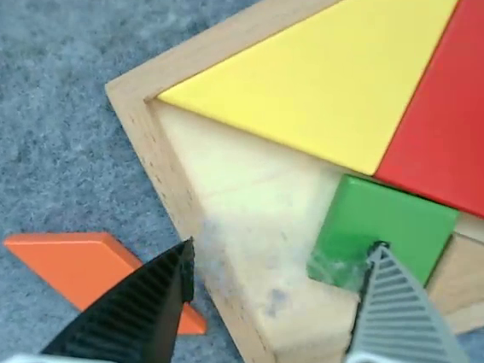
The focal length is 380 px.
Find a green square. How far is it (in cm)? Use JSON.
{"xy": [381, 228], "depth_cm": 12.0}
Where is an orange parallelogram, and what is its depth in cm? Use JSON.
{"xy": [87, 265], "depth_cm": 13.0}
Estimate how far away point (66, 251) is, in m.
0.129
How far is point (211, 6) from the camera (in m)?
0.115
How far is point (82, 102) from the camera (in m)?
0.126
